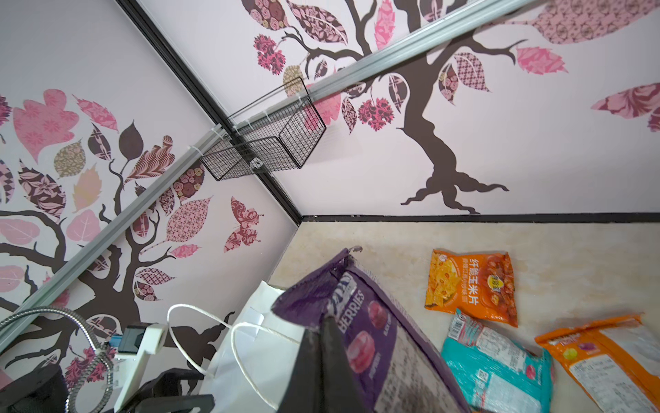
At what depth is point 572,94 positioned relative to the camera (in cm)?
38.3

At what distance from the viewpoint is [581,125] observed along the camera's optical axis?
1.325ft

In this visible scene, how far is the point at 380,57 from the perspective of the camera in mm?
426

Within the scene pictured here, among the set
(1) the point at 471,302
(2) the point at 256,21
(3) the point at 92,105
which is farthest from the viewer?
(3) the point at 92,105

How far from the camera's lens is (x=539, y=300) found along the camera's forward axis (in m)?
0.408

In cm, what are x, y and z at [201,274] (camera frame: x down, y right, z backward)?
(22.8, -36.5, -71.3)

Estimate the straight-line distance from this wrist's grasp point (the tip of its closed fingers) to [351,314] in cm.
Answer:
1.6

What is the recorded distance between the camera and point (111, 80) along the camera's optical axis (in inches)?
22.58

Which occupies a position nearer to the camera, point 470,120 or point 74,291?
point 470,120

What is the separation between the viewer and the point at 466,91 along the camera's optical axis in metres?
0.445

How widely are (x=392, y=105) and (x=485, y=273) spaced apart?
0.378 metres

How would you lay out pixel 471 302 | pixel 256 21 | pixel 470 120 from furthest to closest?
pixel 256 21, pixel 470 120, pixel 471 302

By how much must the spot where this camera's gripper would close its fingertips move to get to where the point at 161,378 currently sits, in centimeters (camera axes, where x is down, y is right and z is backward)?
(19.8, -23.0, -24.3)

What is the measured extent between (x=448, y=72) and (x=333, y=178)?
0.418m

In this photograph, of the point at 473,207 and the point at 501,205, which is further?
the point at 473,207

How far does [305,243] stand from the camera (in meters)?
0.851

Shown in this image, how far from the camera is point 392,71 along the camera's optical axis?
473 millimetres

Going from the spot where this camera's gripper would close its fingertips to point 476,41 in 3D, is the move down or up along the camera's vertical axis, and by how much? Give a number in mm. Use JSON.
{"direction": "up", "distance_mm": 292}

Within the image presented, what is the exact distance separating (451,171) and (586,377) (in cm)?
38.6

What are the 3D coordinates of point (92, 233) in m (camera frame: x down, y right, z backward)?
(0.082, -0.526, -0.535)

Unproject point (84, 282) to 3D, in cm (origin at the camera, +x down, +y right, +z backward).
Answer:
(18.3, -53.2, -52.2)

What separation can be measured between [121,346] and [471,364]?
0.509m

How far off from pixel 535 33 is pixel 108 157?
881mm

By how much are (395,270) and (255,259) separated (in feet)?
1.669

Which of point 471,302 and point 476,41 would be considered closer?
point 476,41

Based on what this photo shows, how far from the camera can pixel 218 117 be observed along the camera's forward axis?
74.5cm

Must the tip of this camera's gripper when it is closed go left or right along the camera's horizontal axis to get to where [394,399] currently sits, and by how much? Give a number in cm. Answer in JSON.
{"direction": "right", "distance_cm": 3.0}
